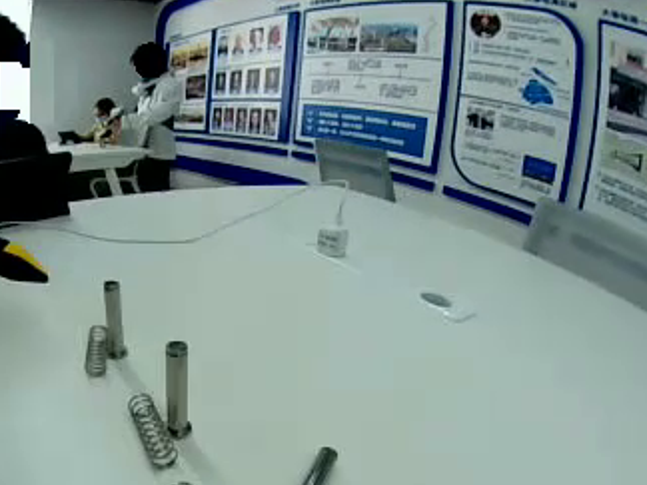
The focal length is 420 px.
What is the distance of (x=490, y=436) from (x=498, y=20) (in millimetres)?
2270

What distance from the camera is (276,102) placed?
3.13 metres

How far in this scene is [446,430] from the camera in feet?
0.84

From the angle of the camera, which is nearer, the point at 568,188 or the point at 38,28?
the point at 568,188

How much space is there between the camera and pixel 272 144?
3.21 meters

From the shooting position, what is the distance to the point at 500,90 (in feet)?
6.45

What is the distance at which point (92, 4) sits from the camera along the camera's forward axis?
146.71 inches

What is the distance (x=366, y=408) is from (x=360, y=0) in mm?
2807

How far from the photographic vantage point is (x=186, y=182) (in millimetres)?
4121

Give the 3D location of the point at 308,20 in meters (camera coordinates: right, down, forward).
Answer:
(-0.031, -1.633, 2.797)

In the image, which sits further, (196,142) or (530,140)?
(196,142)

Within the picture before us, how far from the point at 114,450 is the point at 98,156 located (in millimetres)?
2117

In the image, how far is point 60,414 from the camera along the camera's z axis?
0.655 feet

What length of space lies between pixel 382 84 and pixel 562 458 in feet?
8.21

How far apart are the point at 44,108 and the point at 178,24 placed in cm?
167.4

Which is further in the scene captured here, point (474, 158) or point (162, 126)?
point (162, 126)

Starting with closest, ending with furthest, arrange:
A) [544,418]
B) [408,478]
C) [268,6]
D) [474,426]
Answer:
[408,478]
[474,426]
[544,418]
[268,6]

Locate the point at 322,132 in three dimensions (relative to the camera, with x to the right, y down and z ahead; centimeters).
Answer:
(1.4, -76.0, 285.9)

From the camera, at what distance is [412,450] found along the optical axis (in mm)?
231

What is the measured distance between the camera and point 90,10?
373.1 cm

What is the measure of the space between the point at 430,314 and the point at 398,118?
2174 mm

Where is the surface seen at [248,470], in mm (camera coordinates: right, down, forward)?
(-36, 117, 193)

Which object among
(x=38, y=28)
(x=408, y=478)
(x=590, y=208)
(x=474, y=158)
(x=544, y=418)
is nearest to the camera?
(x=408, y=478)
